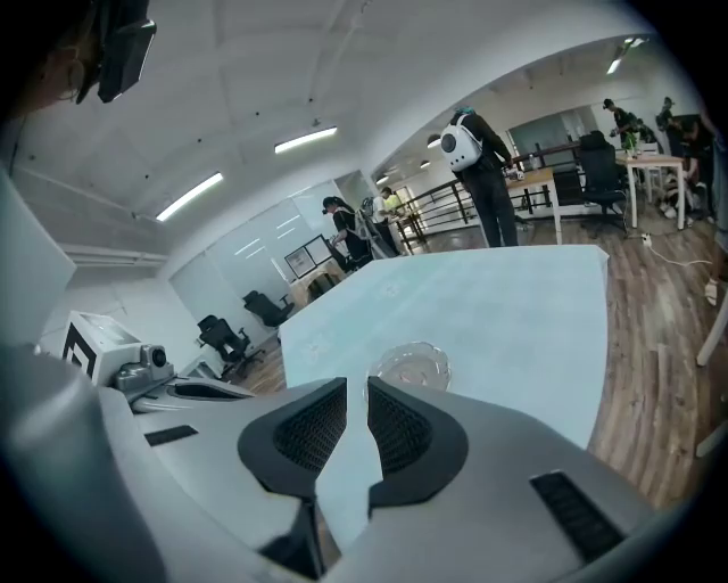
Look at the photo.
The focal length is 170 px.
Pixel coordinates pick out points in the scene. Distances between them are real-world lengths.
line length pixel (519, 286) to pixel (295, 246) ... 386 cm
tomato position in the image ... Not in view
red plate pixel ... Not in view
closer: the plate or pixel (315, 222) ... The plate
